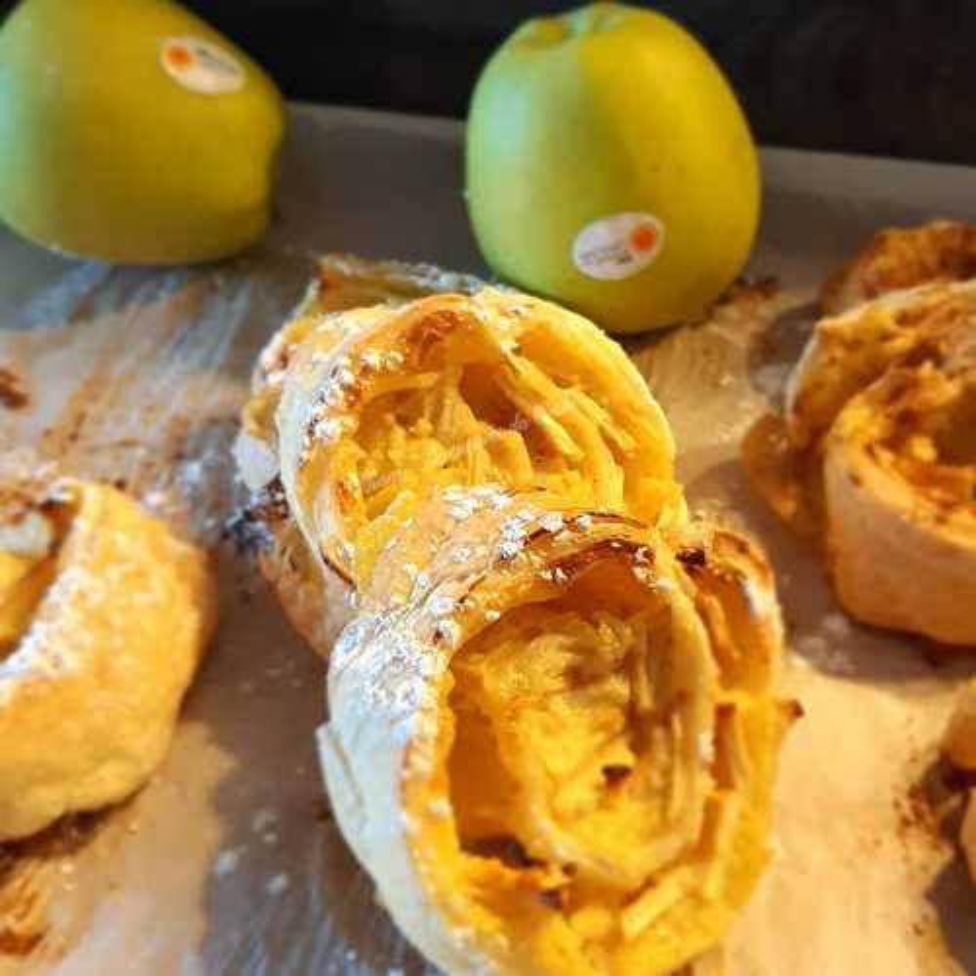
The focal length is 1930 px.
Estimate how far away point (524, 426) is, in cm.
36.3
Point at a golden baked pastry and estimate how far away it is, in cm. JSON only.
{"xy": [449, 416], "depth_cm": 36.2}
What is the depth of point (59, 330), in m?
0.50
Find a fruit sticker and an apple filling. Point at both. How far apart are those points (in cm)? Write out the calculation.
Fruit sticker: at (617, 246), depth ≈ 45.6 cm
Apple filling: at (490, 436), depth ≈ 36.1 cm
Difference across the image ≈ 5.6 cm
Depth difference = 45.6 − 36.1 = 9.5 cm
Straight-line distance = √(difference across the image² + depth difference²) = √(5.6² + 9.5²) = 11.0 cm
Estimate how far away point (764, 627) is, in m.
0.37
